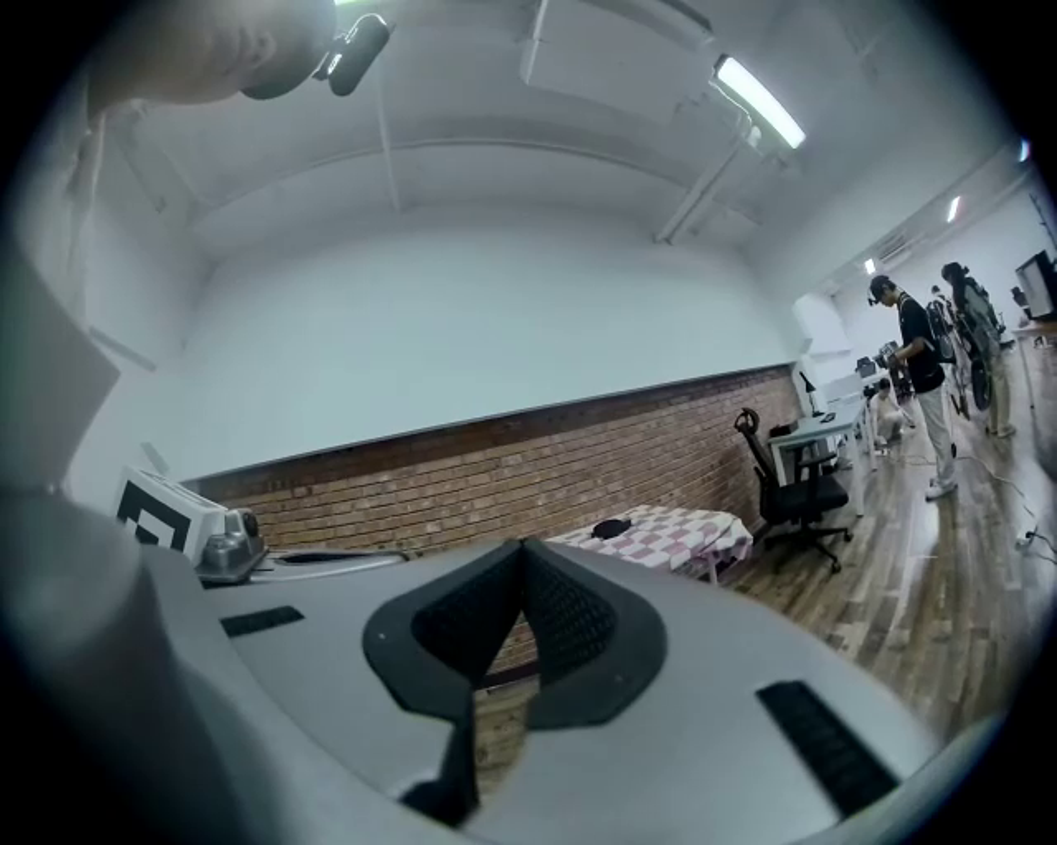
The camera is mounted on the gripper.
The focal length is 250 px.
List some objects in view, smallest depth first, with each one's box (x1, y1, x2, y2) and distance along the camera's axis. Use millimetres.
- checkered tablecloth: [550, 505, 753, 578], 724 mm
- black round object: [591, 518, 633, 540], 1038 mm

